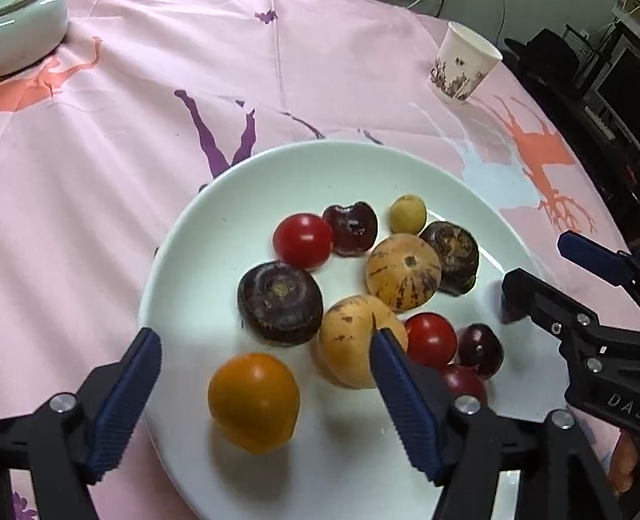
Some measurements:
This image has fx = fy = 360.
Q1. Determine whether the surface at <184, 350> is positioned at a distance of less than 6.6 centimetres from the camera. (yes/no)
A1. no

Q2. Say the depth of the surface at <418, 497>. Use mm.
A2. It's about 156 millimetres away.

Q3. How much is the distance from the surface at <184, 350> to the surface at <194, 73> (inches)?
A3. About 9.8 inches apart.

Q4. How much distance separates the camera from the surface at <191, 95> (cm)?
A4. About 24.8 centimetres from the camera.

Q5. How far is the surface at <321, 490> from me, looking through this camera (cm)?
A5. It's about 14.6 centimetres away.

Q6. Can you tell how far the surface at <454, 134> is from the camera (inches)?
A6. Somewhere near 13.2 inches.

